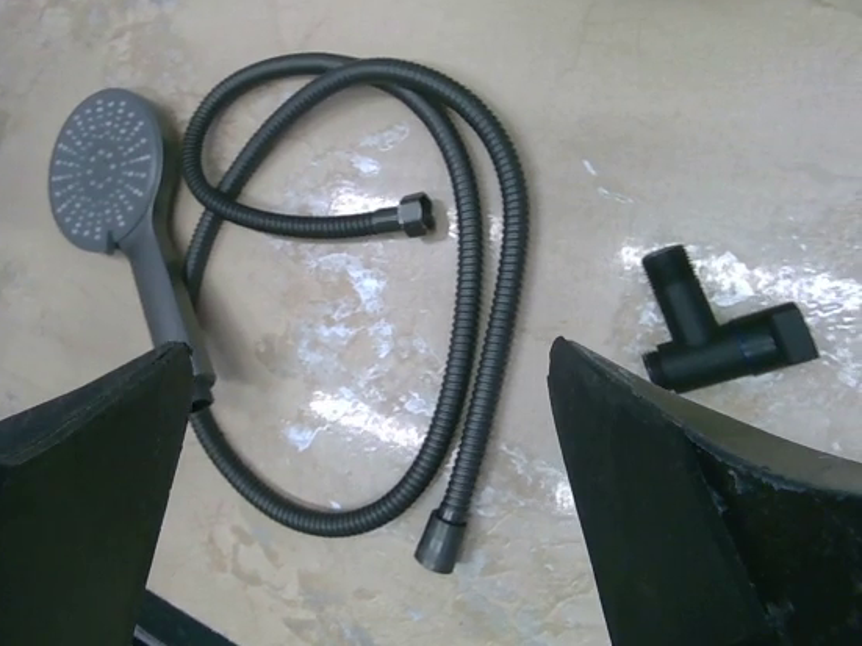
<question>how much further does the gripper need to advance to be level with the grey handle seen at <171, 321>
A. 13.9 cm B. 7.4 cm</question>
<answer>A. 13.9 cm</answer>
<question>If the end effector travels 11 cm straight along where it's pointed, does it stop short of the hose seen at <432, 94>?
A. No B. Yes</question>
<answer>B. Yes</answer>
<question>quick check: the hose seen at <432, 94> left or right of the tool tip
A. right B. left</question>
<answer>A. right</answer>
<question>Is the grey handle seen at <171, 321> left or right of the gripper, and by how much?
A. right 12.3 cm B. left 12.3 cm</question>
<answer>B. left 12.3 cm</answer>
